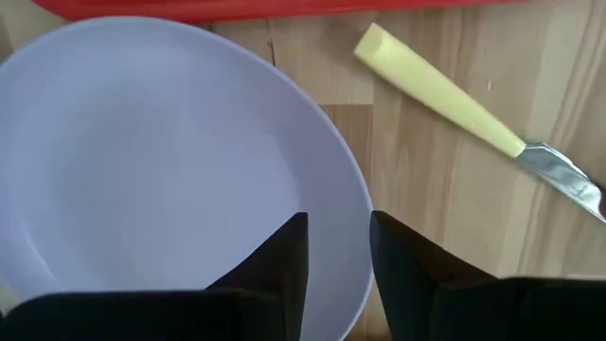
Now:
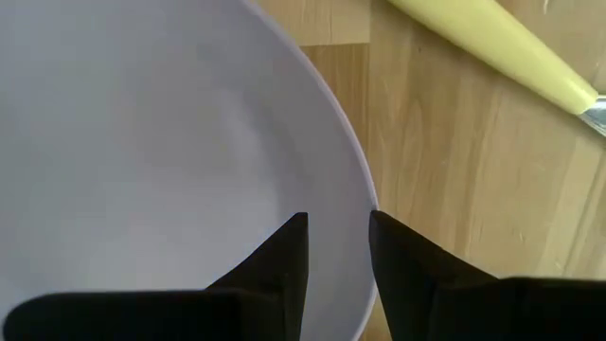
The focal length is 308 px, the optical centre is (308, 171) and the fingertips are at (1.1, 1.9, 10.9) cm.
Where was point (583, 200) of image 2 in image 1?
[526, 219]
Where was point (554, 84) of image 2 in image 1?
[495, 136]
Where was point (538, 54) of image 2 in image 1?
[481, 115]
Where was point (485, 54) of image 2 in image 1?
[449, 116]
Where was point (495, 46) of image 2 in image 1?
[456, 111]
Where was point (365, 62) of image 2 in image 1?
[369, 116]
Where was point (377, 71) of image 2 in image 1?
[378, 123]
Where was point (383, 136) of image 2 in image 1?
[381, 168]
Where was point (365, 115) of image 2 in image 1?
[369, 153]
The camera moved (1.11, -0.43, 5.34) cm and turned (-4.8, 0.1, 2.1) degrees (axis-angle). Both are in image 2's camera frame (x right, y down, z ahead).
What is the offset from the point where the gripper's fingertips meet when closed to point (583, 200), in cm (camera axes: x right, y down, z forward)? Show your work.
Match in image 1: (526, 219)
Lens distortion: small
Without the rotation = (526, 219) rotated by (4.8, -0.1, -2.1) degrees = (525, 185)
Shift in x = 525 - 583 = -58 px
Pixels from centre = 525 - 308 = 217 px
Depth = (focal length × move right - pixels from centre × move ahead) / shift = (308 × 1.11 - 217 × 5.34) / (-58) = (341.88 - 1158.78) / (-58) = -816.9 / (-58) = 14.1 cm
Right of the camera ≈ 12.8 cm
Down from the camera ≈ 1.3 cm
Offset = (right, down, depth) - fingertips = (12.8, 1.3, 14.1) - (1.1, 1.9, 10.9) = (11.7, -0.6, 3.2) cm
Is that point where the fingertips would close? no
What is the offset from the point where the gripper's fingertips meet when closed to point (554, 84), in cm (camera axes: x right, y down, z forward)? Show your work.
Match in image 1: (495, 136)
Lens distortion: small
Without the rotation = (495, 136) rotated by (4.8, -0.1, -2.1) degrees = (495, 103)
Shift in x = 495 - 554 = -59 px
Pixels from centre = 495 - 308 = 187 px
Depth = (focal length × move right - pixels from centre × move ahead) / shift = (308 × 1.11 - 187 × 5.34) / (-59) = (341.88 - 998.58) / (-59) = -656.7 / (-59) = 11.1 cm
Right of the camera = (x - centre x) × depth / focal length = (554 - 308) × 11.1 / 308 = 8.9 cm
Down from the camera = (y - centre y) × depth / focal length = (84 - 171) × 11.1 / 308 = -3.1 cm
Offset = (right, down, depth) - fingertips = (8.9, -3.1, 11.1) - (1.1, 1.9, 10.9) = (7.8, -5.0, 0.2) cm
Is that point where the fingertips would close? no
